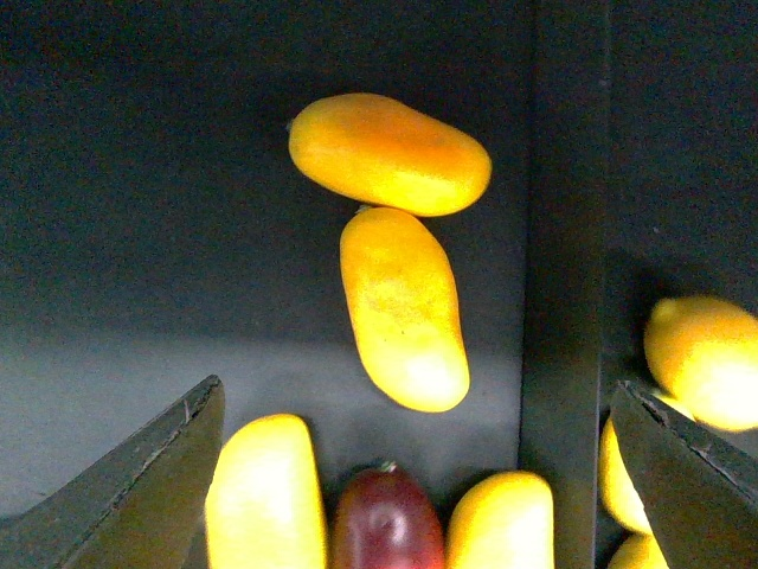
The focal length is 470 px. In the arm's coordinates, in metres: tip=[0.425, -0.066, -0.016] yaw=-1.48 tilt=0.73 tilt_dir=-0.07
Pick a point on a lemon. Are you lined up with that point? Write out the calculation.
Lemon: pixel (705, 362)
Spot straight below the gripper: (344, 386)
Offset right in the image ≈ 0.193 m
Offset up in the image ≈ 0.016 m
Image right, in the arm's axes = (cos(yaw), sin(yaw)) = (cos(-1.48), sin(-1.48)) = (0.091, -0.996)
Image up, in the arm's axes = (-sin(yaw), cos(yaw)) = (0.996, 0.091)
Move = offset right * image right + offset up * image up = 0.193 * (0.091, -0.996) + 0.016 * (0.996, 0.091) = (0.033, -0.191) m
Goal = tip + move = (0.425, -0.066) + (0.033, -0.191) = (0.458, -0.257) m
Distance to move = sqrt(0.033^2 + (-0.191)^2) = 0.194 m
Lined up (within 0.02 m)? 0.194 >= 0.02, so no
